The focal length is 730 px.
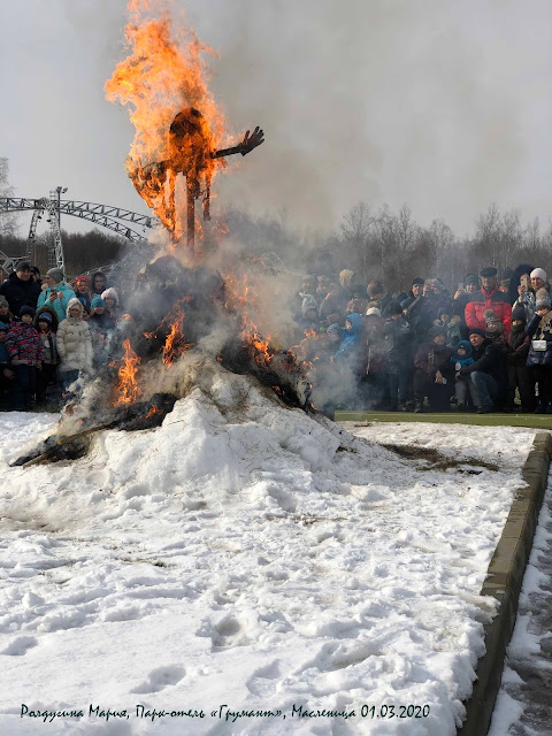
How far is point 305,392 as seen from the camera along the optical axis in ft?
27.5

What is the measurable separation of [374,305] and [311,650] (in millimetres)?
10791

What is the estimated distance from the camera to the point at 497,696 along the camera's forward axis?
347cm

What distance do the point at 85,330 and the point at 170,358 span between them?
209 inches

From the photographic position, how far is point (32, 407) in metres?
13.3

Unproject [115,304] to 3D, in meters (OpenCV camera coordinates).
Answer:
(-2.89, -1.15, 13.08)

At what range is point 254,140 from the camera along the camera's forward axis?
339 inches

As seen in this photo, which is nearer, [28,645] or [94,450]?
[28,645]

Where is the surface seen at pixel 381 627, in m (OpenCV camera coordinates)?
(0.54, 1.34, 3.74)

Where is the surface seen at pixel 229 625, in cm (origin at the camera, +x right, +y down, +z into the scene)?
(-24, 135, 380)

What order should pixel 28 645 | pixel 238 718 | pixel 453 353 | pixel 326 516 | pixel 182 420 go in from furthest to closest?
pixel 453 353 > pixel 182 420 > pixel 326 516 > pixel 28 645 > pixel 238 718

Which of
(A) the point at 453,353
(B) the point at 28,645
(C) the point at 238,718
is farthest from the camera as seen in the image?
(A) the point at 453,353

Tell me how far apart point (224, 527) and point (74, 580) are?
4.65ft

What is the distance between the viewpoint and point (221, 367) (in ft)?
25.7

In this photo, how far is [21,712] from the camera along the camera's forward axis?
2812mm

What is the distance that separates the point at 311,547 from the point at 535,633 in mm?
1558

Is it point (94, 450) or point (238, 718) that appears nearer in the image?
point (238, 718)

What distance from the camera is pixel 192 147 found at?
8500 mm

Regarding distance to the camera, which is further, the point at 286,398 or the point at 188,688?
the point at 286,398

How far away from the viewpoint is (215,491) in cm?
629

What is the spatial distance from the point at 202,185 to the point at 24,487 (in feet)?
13.4

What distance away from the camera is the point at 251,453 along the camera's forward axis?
22.3ft

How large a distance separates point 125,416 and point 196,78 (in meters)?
4.25
